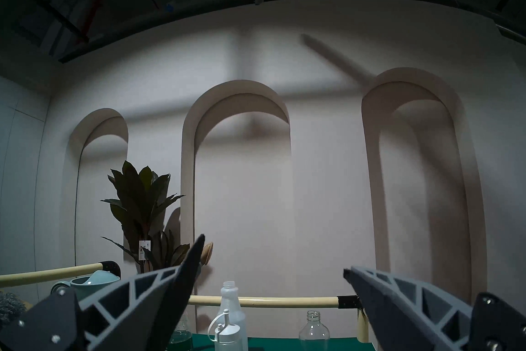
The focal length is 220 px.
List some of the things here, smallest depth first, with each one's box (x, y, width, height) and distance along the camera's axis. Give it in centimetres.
light blue watering can: [51, 242, 162, 59]; 39.7 cm
green potted plant: [102, 161, 88, 112]; 132.8 cm

